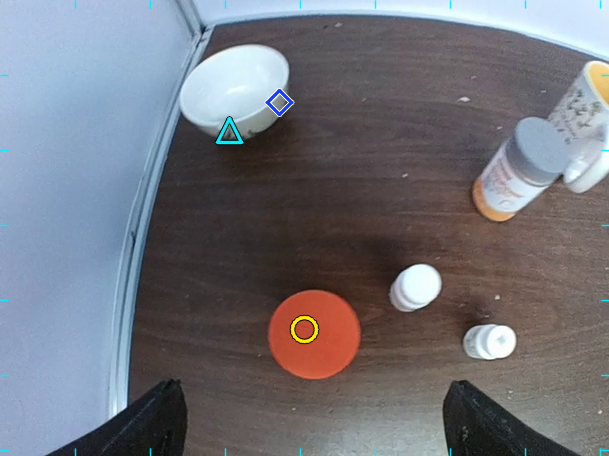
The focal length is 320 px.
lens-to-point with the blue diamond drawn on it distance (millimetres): 295
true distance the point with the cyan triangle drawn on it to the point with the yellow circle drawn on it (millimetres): 207
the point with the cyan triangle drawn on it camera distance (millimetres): 292
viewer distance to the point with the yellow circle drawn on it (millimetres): 177
